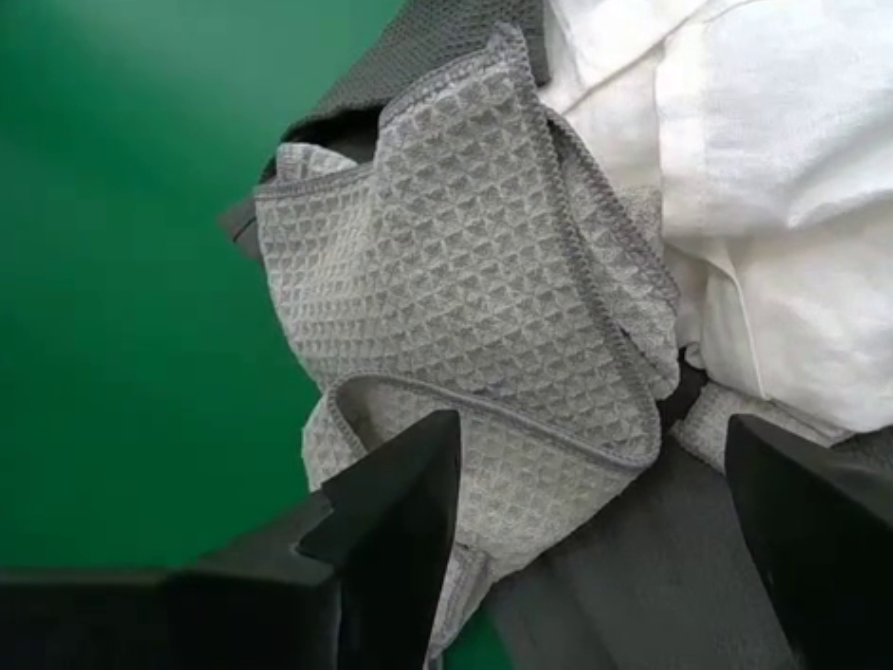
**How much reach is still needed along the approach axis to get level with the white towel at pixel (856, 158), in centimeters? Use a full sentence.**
Projected onto the approach axis, the distance from the fingertips to the white towel at pixel (856, 158) comes to 7 cm.

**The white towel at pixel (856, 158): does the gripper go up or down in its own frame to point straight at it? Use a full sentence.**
To aim directly at the white towel at pixel (856, 158), the end effector must shift, in its own frame, up.

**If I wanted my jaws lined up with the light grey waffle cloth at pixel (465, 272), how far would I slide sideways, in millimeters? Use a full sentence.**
The sideways correction needed to align the end effector with the light grey waffle cloth at pixel (465, 272) is 32 mm left.

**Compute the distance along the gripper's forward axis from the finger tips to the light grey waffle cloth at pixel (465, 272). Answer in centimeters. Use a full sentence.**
The light grey waffle cloth at pixel (465, 272) lies ahead of the gripper tips, along the gripper axis, by 8 cm.

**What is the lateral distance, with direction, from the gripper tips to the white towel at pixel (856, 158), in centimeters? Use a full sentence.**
The side offset from the fingertips to the white towel at pixel (856, 158) works out to 7 cm right.

